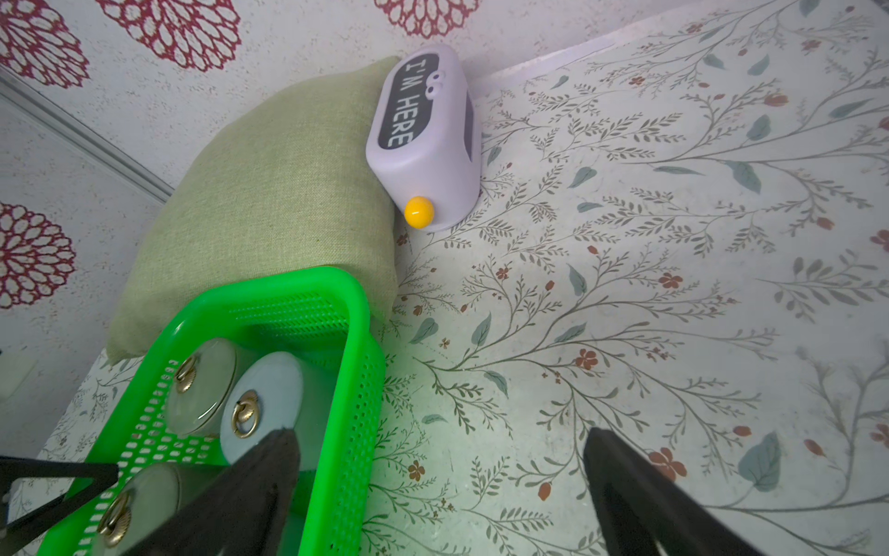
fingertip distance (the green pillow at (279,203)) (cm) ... 30.4
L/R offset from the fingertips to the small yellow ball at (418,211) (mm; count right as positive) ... -25
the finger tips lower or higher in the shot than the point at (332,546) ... higher
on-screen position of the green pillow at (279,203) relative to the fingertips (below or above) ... above
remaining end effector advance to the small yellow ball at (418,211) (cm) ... 24.2
